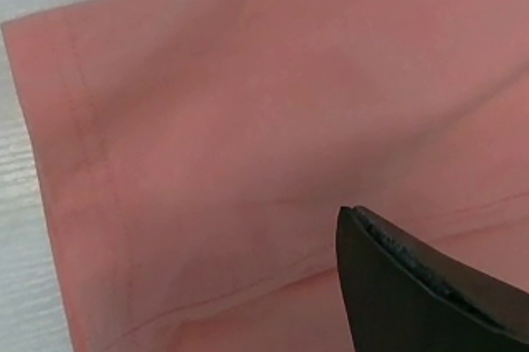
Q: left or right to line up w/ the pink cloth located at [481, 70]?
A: right
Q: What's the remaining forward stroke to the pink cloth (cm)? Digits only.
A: 9.1
